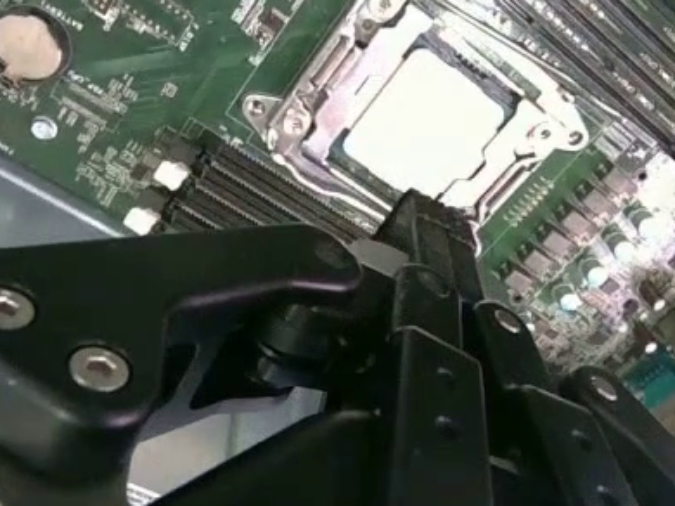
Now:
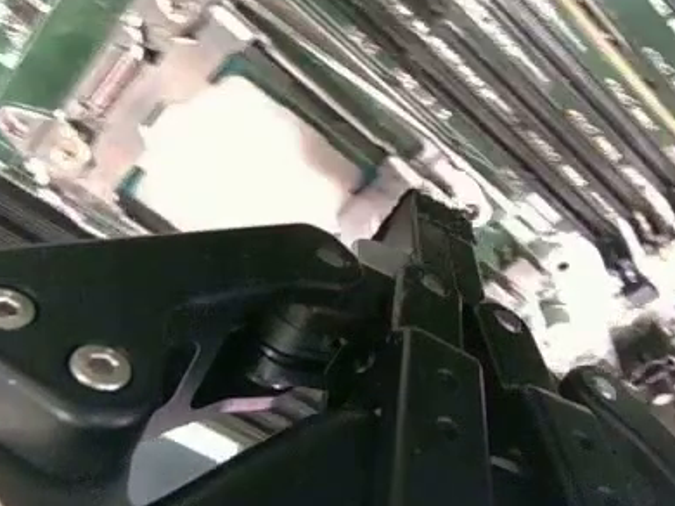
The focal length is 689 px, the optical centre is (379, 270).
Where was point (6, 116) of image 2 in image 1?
[248, 103]
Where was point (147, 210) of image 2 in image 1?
[352, 160]
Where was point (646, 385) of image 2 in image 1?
out of view
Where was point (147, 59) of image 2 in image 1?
[357, 46]
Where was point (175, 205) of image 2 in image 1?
[374, 154]
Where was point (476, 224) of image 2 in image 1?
[580, 148]
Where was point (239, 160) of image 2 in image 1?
[419, 112]
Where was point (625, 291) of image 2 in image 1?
out of view
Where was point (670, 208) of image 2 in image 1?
out of view
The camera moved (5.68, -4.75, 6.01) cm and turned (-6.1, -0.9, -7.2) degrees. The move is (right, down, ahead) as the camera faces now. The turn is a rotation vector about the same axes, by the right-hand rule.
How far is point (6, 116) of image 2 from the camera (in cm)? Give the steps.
Same point in image 1: (248, 103)
Lens distortion: small
Without the rotation = (248, 103) rotated by (6.1, 0.9, 7.2) degrees = (282, 9)
Parallax in x = 282 - 6 = 276 px
Pixels from centre = 282 - 379 = -97 px
Depth = (focal length · move right - pixels from centre · move ahead) / parallax = (689 · 5.68 - (-97) · 6.01) / 276 = (3913.52 - (-582.97)) / 276 = 4496.49 / 276 = 16.3 cm
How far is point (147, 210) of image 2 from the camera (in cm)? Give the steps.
Same point in image 1: (352, 160)
Lens distortion: small
Without the rotation = (352, 160) rotated by (6.1, 0.9, 7.2) degrees = (381, 82)
Parallax in x = 381 - 147 = 234 px
Pixels from centre = 381 - 379 = 2 px
Depth = (focal length · move right - pixels from centre · move ahead) / parallax = (689 · 5.68 - 2 · 6.01) / 234 = (3913.52 - 12.02) / 234 = 3901.5 / 234 = 16.7 cm
